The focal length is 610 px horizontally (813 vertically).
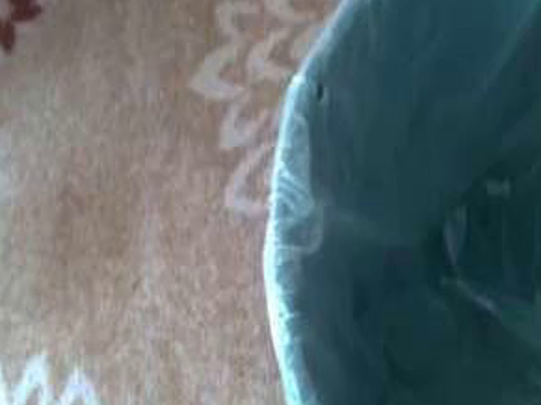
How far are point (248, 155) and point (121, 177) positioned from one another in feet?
0.345

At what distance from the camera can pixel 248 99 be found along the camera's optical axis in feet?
1.606

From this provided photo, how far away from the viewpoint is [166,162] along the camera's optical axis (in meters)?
0.483

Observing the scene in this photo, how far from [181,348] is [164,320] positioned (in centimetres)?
2.2

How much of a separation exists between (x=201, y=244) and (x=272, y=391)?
0.322ft

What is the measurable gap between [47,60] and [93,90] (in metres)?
0.061

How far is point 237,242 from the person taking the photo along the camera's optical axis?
1.468ft

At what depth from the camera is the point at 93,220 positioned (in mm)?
476

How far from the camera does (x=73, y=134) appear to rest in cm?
51.1

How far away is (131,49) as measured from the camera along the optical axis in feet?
1.745

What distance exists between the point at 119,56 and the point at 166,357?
0.217m

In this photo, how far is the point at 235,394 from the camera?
41.3 centimetres

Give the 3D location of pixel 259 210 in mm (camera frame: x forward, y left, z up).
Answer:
(457, 10, -5)

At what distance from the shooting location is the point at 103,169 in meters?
0.492

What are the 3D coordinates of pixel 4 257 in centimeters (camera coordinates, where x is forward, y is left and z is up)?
(47.9, 22.0, -3.4)

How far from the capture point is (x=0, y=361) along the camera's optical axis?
1.466 feet

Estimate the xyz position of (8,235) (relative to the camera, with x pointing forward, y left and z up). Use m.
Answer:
(0.487, 0.220, -0.020)
